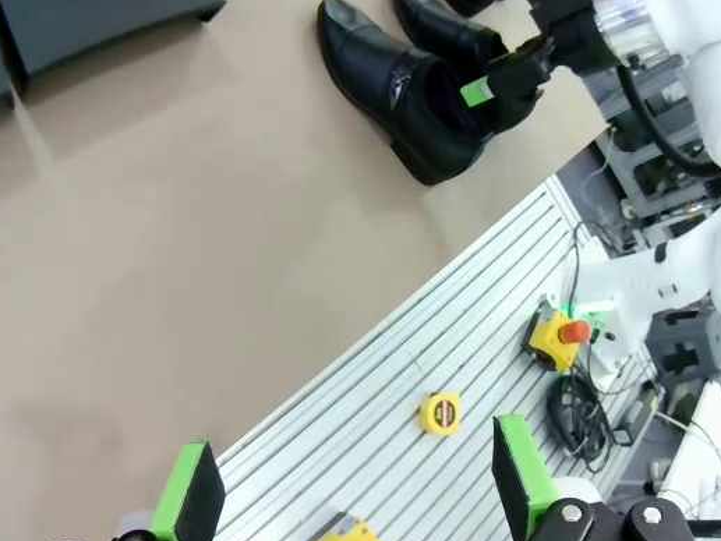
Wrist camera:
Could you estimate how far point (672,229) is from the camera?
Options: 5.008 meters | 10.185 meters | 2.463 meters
2.463 meters
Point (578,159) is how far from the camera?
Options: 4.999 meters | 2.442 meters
2.442 meters
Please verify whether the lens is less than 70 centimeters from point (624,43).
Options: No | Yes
Yes
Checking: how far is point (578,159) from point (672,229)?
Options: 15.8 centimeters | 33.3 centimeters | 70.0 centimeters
70.0 centimeters
